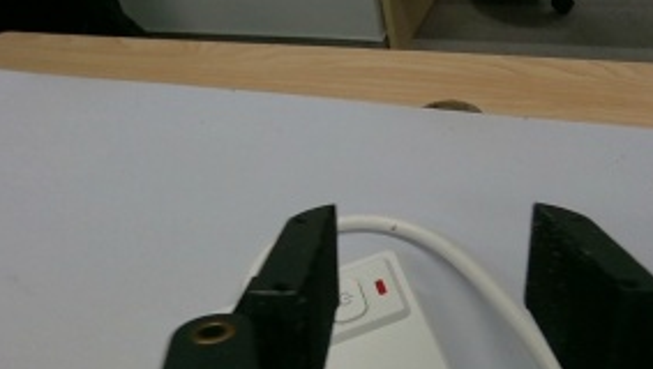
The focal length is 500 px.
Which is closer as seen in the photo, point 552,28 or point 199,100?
point 199,100

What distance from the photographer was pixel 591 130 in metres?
0.252

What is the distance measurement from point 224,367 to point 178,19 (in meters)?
1.647

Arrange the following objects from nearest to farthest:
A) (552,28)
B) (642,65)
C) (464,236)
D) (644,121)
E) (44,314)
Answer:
1. (464,236)
2. (44,314)
3. (644,121)
4. (642,65)
5. (552,28)

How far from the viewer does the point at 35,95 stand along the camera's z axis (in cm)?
42.8

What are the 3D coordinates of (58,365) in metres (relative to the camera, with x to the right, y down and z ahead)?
(-0.114, 0.079, 0.228)

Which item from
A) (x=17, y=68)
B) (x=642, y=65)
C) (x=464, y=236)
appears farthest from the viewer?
(x=17, y=68)

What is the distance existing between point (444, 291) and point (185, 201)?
15.5cm

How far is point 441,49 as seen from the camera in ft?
4.880

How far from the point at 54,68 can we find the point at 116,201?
0.267m

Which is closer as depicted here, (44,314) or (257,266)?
(257,266)

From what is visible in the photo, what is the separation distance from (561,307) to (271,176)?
0.218 metres

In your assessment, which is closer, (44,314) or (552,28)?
(44,314)

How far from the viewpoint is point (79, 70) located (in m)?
0.492

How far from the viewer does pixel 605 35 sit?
135.3 centimetres

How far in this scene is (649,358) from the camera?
6.7cm

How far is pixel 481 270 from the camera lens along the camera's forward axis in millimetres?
192

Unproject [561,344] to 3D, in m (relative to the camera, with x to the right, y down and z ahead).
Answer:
(0.042, 0.029, 0.084)

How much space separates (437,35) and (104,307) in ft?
4.860

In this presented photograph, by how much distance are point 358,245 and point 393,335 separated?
7.1cm

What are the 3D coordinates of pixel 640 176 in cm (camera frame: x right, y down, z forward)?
(14.9, -0.4, 22.2)

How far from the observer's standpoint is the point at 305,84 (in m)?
0.387

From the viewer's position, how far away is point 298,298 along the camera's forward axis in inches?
2.92
